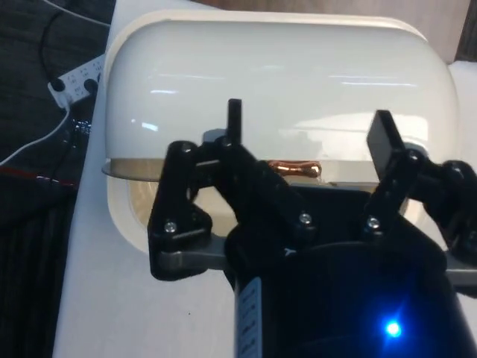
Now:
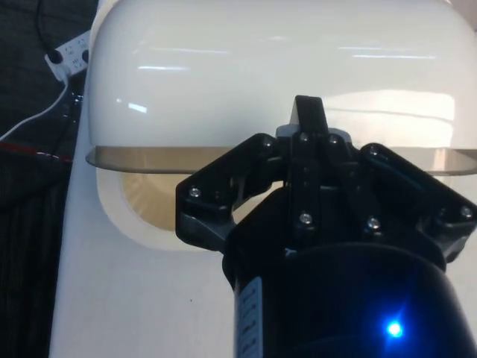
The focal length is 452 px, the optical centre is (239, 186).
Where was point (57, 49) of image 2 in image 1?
[59, 78]
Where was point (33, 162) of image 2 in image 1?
[32, 186]
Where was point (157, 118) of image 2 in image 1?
[167, 135]
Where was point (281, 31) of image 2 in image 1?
[276, 61]
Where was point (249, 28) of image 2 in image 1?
[248, 59]
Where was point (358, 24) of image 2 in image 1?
[343, 56]
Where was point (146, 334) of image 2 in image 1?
[145, 347]
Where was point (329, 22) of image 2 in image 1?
[317, 54]
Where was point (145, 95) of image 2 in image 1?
[157, 115]
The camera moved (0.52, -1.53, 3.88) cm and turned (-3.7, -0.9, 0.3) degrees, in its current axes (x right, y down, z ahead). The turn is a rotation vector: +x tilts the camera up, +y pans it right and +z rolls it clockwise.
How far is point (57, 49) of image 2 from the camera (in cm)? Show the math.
In image 1: (59, 78)
Lens distortion: small
Without the rotation = (59, 78) rotated by (3.7, 0.9, -0.3) degrees = (63, 48)
Shift in x = 63 - 57 = 6 px, too small to triangulate
Estimated depth: about 131.2 cm
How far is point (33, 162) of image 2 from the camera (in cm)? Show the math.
In image 1: (32, 186)
Lens distortion: small
Without the rotation = (32, 186) rotated by (3.7, 0.9, -0.3) degrees = (40, 158)
Shift in x = 40 - 33 = 7 px, too small to triangulate
Estimated depth: about 139.7 cm
